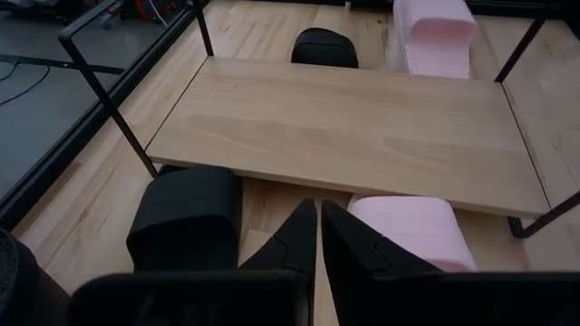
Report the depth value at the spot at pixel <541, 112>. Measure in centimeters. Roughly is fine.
43 cm
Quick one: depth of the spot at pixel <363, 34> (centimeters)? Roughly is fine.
57 cm
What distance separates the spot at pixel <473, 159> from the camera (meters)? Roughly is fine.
0.30 m
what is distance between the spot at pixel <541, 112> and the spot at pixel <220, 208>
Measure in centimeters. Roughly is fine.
47 cm
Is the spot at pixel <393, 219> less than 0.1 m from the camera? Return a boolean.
False
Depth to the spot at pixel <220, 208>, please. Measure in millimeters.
259 mm
